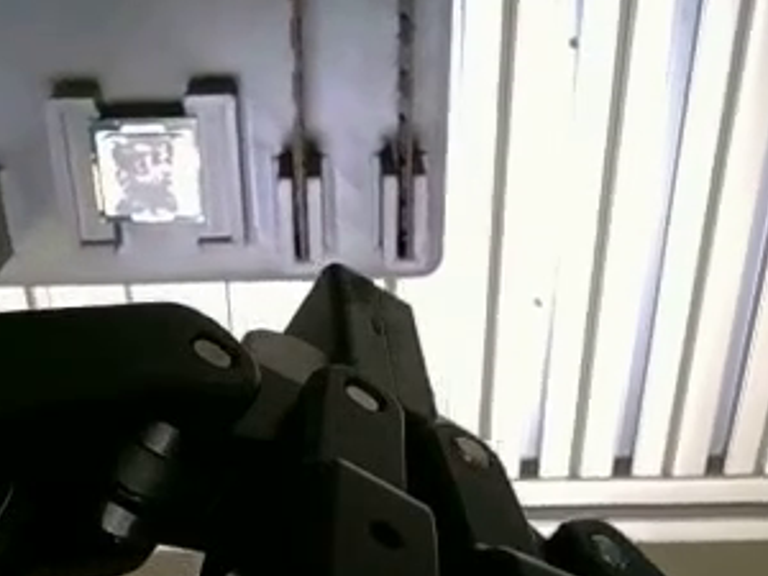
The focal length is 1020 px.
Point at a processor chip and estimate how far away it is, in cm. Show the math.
Pixel: (149, 160)
Endpoints: (94, 173), (199, 169)
Size in the image = √((199 - 94)² + (173 - 169)²) = 105 px
Physical size ≈ 3.6 cm
Distance from the camera = focal length × physical size / size in the image = 1020 × 3.6 / 105 = 35.0 cm
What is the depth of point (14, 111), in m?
0.349
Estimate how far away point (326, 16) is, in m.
0.332
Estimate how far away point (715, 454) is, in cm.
43.2
